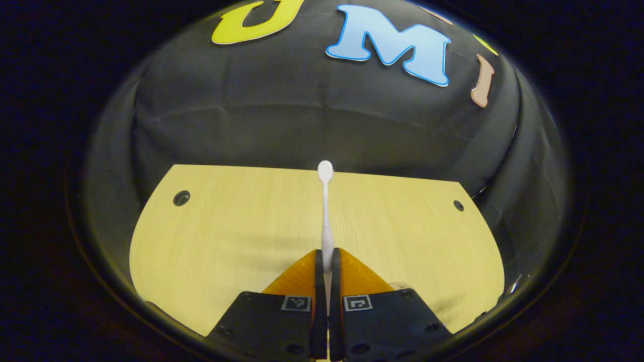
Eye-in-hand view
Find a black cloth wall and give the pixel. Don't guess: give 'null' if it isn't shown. x=322, y=115
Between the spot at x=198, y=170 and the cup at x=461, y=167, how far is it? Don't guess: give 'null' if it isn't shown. null
